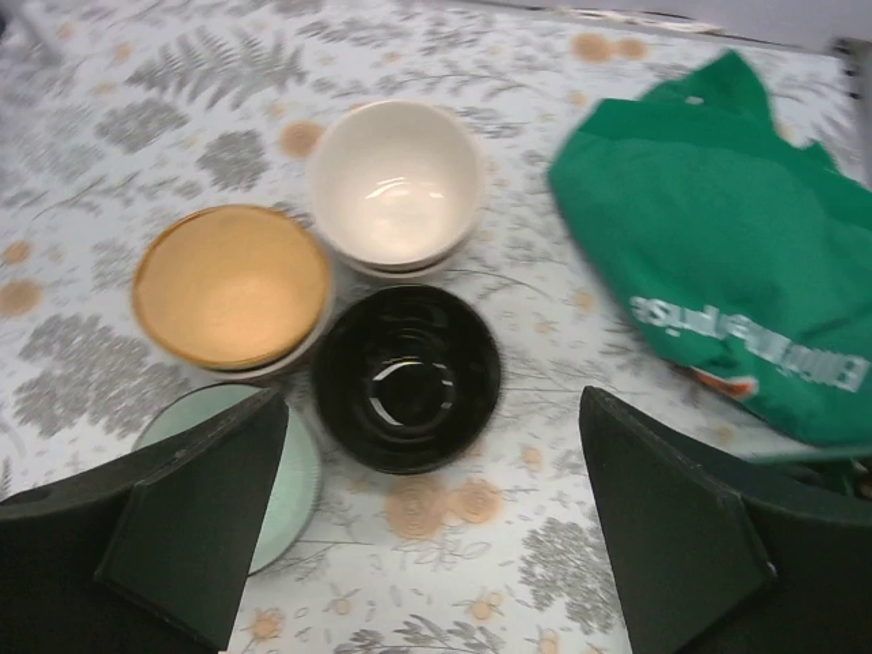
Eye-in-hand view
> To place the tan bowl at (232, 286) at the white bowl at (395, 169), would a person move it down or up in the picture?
up
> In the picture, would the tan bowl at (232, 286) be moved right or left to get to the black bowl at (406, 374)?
right
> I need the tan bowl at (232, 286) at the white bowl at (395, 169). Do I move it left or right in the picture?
right
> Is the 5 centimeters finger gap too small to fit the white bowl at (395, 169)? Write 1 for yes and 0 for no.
1
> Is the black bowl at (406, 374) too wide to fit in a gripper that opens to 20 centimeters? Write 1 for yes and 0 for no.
0
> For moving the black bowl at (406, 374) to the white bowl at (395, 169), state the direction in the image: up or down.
up
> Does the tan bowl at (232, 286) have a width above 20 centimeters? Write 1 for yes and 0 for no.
0
